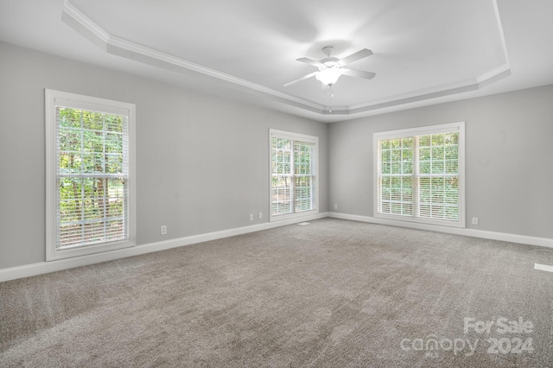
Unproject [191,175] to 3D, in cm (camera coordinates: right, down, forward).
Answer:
(-143, -14, 448)

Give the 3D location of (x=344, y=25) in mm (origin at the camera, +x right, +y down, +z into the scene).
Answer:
(722, -1688, 2844)

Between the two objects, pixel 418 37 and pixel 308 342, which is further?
pixel 418 37

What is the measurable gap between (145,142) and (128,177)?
22.3 inches

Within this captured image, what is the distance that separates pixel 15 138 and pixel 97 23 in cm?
155

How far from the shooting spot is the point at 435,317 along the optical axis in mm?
2154

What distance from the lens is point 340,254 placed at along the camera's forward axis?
3.89 metres

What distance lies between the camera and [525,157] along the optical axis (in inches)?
174

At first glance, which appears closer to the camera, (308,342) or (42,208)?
(308,342)

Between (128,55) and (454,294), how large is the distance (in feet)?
14.6

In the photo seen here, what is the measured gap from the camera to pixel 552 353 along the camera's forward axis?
1.71 m

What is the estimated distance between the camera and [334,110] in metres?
6.34

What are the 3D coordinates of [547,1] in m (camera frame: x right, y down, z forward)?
(2.22, -1.50, 2.19)

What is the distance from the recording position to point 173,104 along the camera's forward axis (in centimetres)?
423

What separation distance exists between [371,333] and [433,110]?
502cm

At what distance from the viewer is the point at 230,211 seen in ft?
16.6

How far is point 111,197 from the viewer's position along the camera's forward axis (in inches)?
142

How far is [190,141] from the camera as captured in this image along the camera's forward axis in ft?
14.6

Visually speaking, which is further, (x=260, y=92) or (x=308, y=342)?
(x=260, y=92)

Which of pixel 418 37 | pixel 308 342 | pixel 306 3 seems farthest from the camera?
pixel 418 37

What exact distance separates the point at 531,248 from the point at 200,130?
563cm

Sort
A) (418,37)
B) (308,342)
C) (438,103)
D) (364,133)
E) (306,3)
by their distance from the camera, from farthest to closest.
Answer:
(364,133) → (438,103) → (418,37) → (306,3) → (308,342)

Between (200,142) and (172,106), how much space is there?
2.31ft
